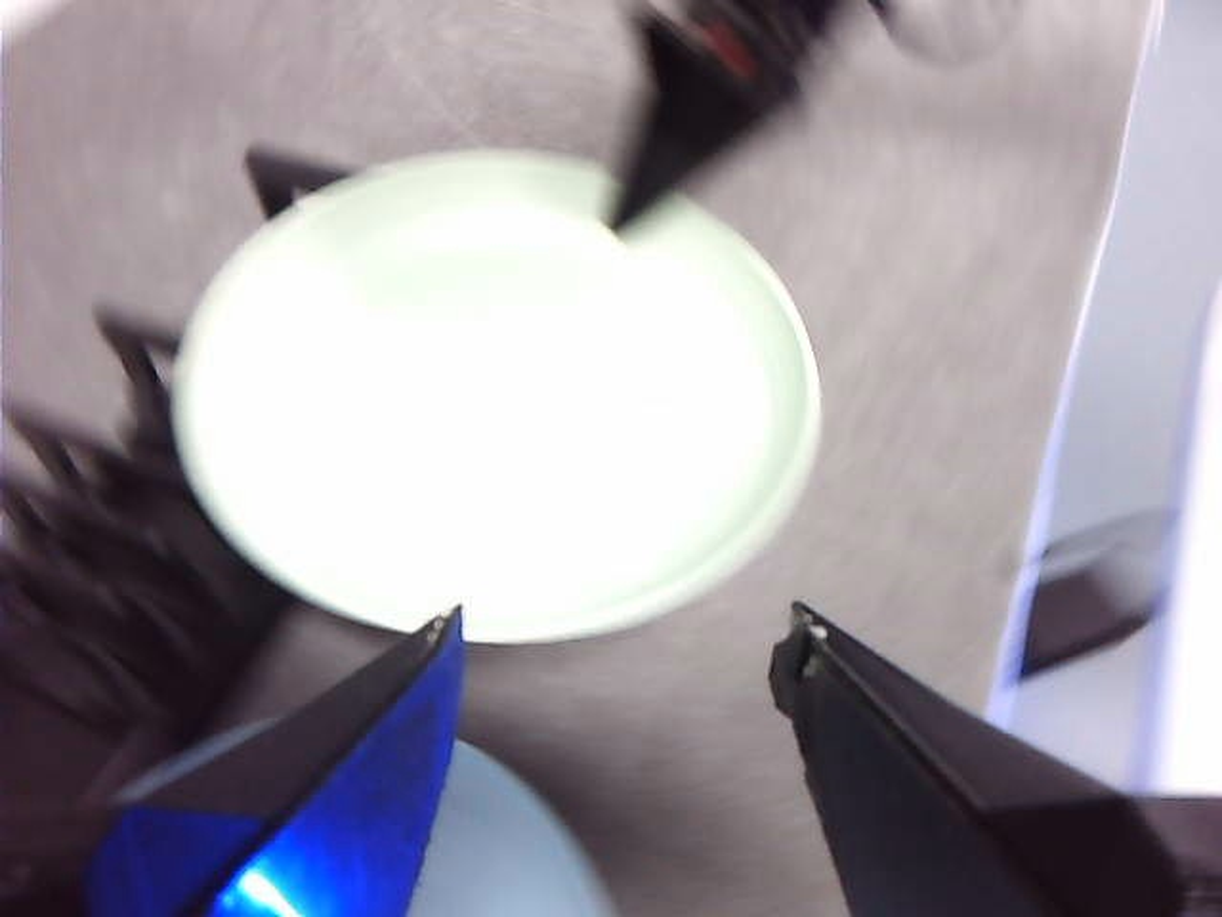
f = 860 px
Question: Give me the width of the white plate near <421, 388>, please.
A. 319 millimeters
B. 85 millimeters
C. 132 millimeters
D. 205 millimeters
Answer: D. 205 millimeters

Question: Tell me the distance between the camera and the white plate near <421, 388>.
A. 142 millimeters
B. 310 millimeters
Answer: B. 310 millimeters

